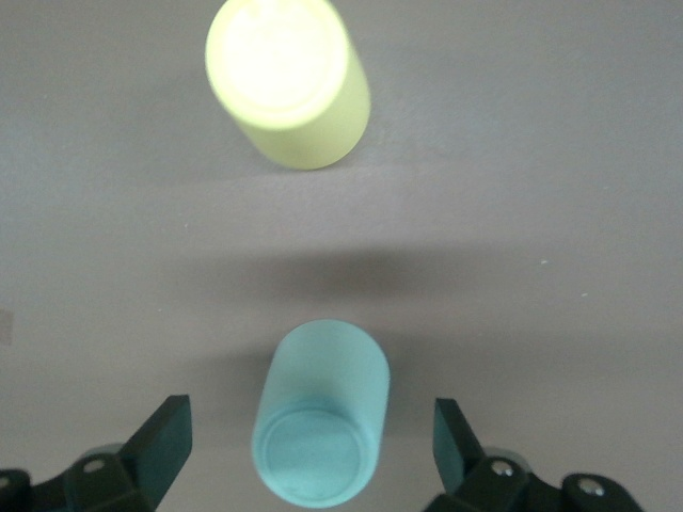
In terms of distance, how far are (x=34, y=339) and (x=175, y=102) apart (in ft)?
0.588

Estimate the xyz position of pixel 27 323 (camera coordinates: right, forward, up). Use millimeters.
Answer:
(-206, 266, -43)

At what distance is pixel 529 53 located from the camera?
9.12 inches

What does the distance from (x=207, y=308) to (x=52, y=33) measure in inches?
7.36

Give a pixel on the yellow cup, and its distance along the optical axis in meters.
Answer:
(286, 80), 0.158 meters

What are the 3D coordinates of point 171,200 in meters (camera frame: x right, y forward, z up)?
(-0.106, 0.252, 0.035)

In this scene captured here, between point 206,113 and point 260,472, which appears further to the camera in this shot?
point 206,113

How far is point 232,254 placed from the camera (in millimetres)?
254

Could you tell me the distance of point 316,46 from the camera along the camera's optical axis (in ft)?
0.510

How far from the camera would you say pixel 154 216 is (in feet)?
0.831

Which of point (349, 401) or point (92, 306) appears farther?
point (92, 306)

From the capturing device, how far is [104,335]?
26.4cm

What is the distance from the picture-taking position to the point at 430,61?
23.5 centimetres

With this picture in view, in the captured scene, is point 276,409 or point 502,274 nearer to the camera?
point 276,409

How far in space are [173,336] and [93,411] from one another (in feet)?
0.255

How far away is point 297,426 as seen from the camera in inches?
6.95

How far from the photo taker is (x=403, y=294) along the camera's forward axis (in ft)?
0.827

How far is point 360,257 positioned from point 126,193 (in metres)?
0.149
